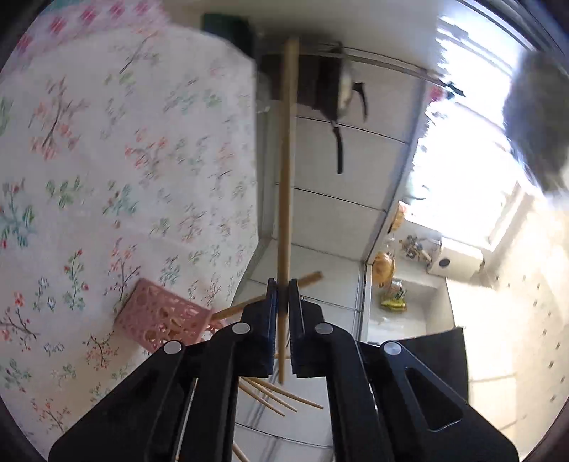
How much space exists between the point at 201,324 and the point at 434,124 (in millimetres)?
1800

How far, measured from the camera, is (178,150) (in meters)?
0.218

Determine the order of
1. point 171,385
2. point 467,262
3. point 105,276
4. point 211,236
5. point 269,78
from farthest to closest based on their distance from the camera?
point 467,262 > point 269,78 > point 211,236 > point 105,276 > point 171,385

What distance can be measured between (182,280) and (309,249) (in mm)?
1193

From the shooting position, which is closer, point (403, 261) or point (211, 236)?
point (211, 236)

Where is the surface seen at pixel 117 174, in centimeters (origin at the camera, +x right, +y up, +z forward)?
(-14.9, 5.1, 15.0)

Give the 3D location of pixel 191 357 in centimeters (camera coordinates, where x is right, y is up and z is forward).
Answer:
(-3.4, -4.6, 6.5)

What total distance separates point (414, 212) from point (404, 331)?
3.410ft

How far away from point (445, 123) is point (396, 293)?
4.727ft

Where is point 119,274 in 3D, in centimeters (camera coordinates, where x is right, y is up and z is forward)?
(-17.0, -4.4, 17.5)

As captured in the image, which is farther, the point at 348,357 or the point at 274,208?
the point at 274,208

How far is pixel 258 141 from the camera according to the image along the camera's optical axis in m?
1.036

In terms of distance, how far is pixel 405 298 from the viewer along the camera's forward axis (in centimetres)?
173.2

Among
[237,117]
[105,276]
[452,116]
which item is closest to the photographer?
[105,276]

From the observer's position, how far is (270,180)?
1.265 metres

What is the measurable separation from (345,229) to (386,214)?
263 mm

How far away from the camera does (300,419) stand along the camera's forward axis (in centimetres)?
62.5

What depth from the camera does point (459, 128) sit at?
3.860 ft

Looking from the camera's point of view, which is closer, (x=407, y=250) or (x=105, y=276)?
(x=105, y=276)

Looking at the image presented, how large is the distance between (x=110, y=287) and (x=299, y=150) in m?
1.077

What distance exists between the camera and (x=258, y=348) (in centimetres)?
7.2

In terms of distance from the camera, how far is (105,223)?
0.149m

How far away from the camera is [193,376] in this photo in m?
0.060
